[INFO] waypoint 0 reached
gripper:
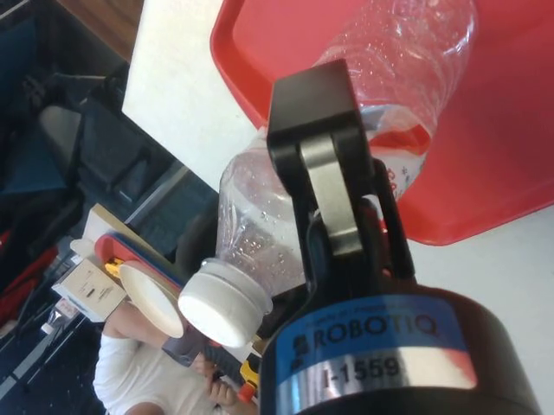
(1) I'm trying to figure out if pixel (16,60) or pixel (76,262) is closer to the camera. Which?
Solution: pixel (76,262)
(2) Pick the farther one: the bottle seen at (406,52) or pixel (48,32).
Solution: pixel (48,32)
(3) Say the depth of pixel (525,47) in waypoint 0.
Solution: 1.0 ft
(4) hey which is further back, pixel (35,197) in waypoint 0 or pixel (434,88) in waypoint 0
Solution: pixel (35,197) in waypoint 0
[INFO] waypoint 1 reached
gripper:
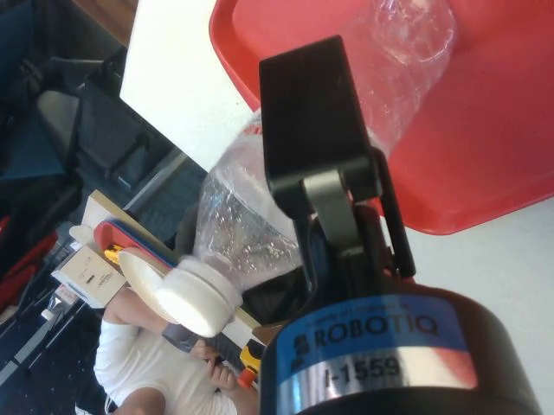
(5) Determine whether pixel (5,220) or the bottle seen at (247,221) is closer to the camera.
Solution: the bottle seen at (247,221)
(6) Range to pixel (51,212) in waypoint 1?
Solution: 8.3 ft
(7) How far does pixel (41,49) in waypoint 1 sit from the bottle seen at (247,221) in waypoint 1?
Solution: 8.3 ft
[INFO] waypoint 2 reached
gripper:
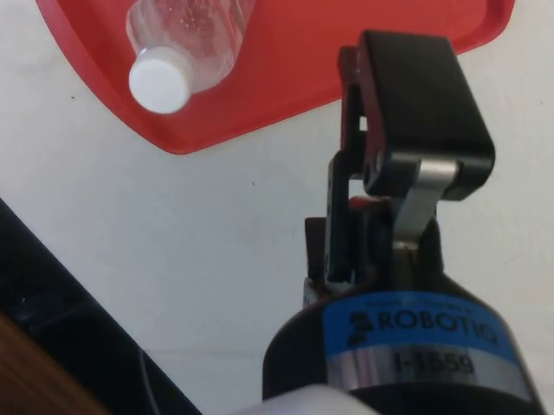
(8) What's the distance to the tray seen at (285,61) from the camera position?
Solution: 1.6 ft
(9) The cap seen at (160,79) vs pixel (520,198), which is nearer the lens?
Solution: the cap seen at (160,79)
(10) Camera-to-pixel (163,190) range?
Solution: 2.0 ft
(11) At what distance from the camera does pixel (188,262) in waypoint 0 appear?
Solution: 5.2 ft
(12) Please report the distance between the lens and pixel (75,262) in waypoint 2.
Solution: 2.2 ft
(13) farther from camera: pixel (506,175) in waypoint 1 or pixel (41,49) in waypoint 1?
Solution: pixel (41,49) in waypoint 1
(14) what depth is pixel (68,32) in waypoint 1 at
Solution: 7.4 ft
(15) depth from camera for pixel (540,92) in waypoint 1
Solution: 1.0 ft
